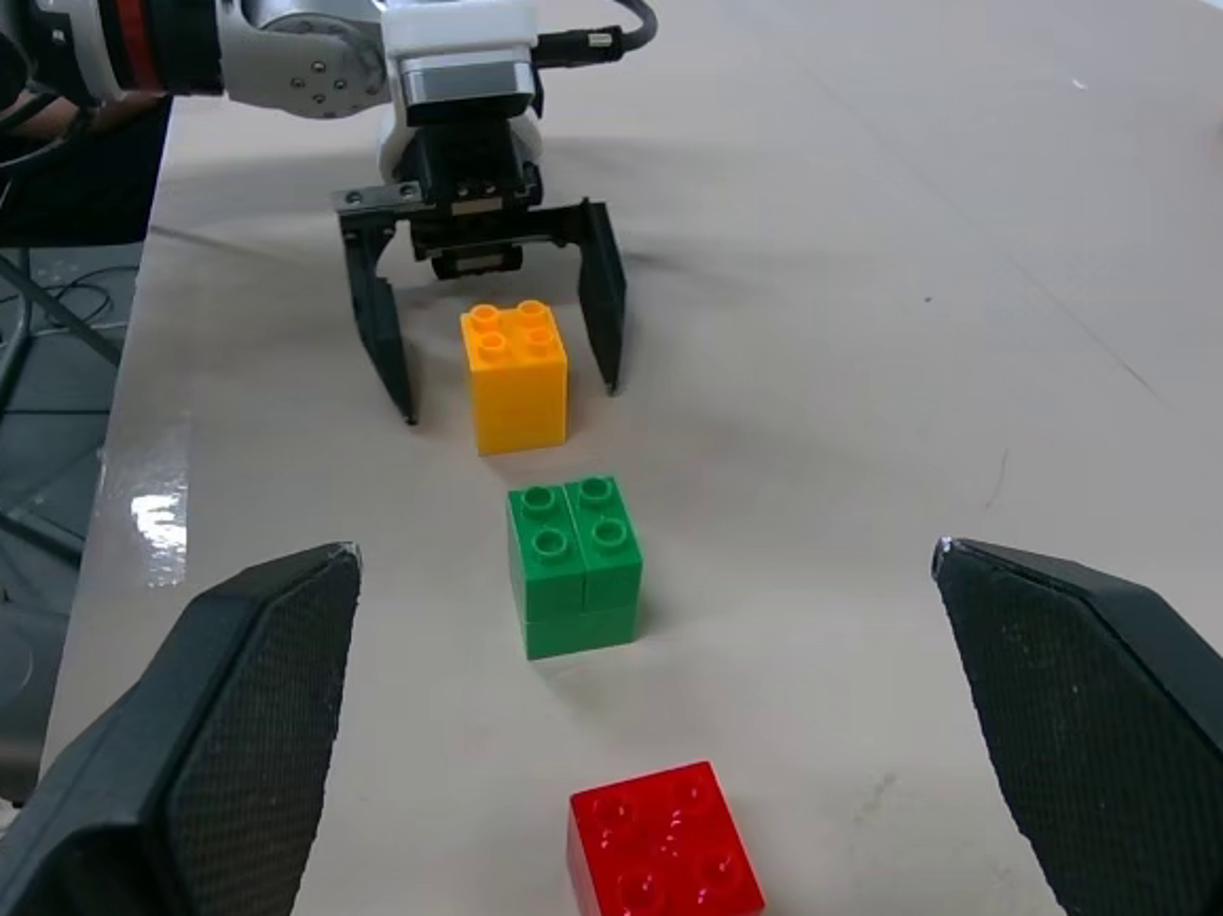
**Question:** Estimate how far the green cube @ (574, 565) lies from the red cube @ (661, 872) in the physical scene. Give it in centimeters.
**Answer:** 7.6 cm

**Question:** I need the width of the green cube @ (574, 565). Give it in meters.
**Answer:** 0.033 m

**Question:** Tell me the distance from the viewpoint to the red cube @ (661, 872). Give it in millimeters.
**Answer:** 160 mm

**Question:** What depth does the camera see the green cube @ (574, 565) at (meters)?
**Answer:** 0.211 m

